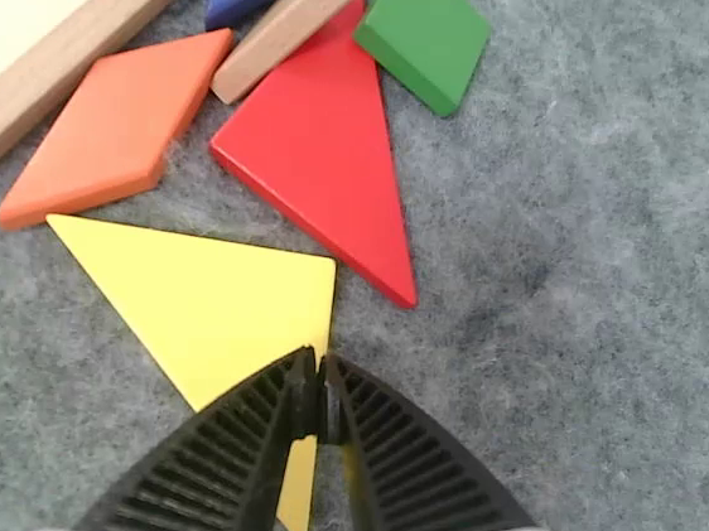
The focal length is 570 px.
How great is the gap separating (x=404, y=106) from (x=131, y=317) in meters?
0.10

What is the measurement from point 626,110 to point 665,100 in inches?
0.68

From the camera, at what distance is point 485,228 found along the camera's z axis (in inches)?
6.60

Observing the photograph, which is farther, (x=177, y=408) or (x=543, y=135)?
(x=543, y=135)

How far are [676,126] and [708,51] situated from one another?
0.121ft

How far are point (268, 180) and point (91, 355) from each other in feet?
0.19

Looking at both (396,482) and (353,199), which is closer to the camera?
(396,482)

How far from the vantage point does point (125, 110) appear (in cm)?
13.9

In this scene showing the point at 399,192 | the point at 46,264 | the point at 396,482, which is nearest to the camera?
the point at 396,482

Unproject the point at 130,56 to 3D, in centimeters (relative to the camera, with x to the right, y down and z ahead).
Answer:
(-5.5, -5.2, 14.2)

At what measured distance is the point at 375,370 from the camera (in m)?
0.15

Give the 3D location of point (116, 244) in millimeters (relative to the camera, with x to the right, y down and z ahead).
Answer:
(-54, -5, 130)

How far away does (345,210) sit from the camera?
0.491 ft

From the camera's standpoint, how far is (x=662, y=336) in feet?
0.58

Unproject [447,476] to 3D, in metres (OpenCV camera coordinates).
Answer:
(0.015, 0.034, 0.092)

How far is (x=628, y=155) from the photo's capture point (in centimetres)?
18.6

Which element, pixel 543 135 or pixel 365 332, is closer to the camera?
pixel 365 332

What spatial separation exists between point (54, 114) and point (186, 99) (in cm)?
3.2

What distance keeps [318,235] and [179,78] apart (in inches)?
2.03

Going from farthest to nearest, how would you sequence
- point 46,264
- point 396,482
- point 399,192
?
point 399,192
point 46,264
point 396,482

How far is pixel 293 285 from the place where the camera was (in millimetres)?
139

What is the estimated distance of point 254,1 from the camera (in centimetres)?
15.6

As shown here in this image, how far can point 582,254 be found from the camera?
174 mm
